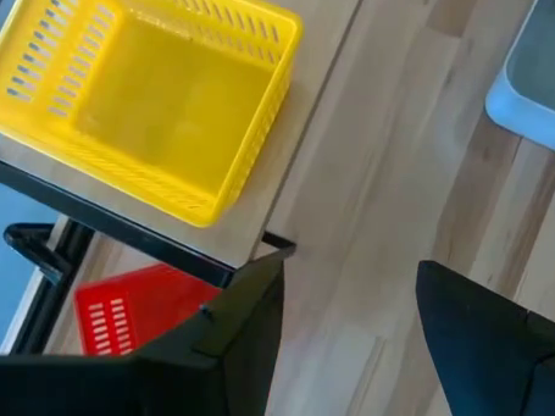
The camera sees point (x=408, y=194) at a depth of 369 mm.
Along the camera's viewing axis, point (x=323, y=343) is 373 mm out.
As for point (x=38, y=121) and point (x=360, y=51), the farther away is point (x=360, y=51).
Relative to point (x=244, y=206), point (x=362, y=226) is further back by 128 mm.
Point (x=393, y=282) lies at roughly 364 mm from the camera.
